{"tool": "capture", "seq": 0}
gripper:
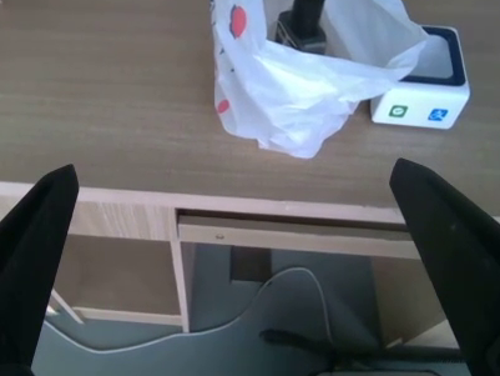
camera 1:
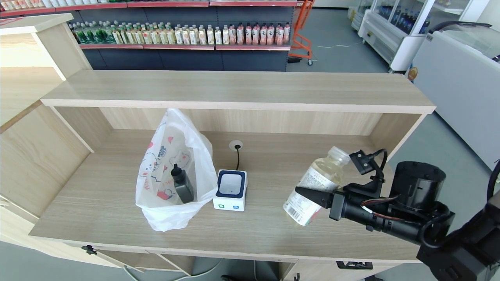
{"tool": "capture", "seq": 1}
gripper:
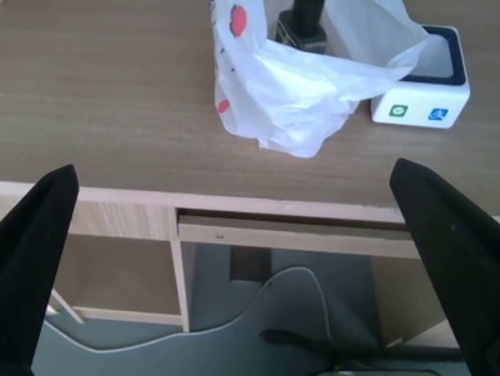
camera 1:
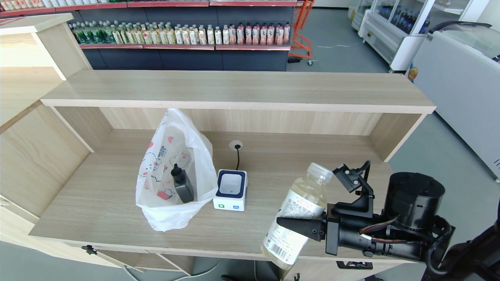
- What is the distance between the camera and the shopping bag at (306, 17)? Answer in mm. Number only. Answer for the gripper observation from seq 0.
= 435
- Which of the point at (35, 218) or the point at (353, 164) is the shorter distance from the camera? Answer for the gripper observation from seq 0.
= point at (35, 218)
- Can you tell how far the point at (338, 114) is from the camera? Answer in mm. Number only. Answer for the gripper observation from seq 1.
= 401
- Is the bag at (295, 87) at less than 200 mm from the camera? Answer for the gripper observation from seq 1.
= No
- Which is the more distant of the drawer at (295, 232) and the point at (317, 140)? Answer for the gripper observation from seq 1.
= drawer at (295, 232)
